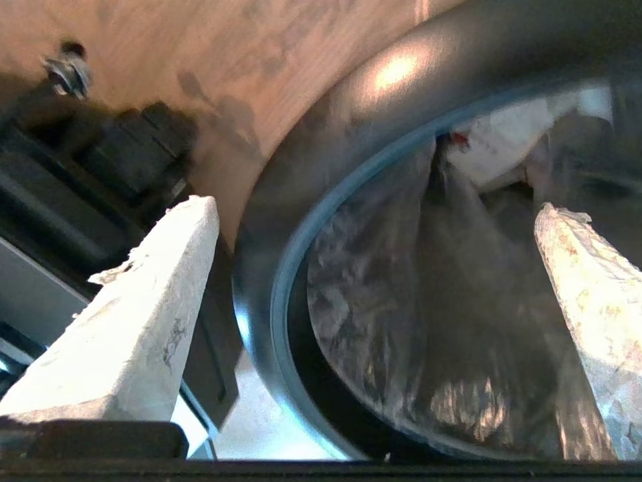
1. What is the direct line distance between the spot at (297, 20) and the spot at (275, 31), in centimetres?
~2.4 cm
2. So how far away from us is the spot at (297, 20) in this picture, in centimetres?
~39.1 cm
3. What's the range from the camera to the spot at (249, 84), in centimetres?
~43.6 cm
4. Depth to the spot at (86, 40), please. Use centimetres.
~44.4 cm
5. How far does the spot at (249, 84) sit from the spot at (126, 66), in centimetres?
~13.2 cm
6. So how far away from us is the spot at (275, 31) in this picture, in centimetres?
~40.2 cm
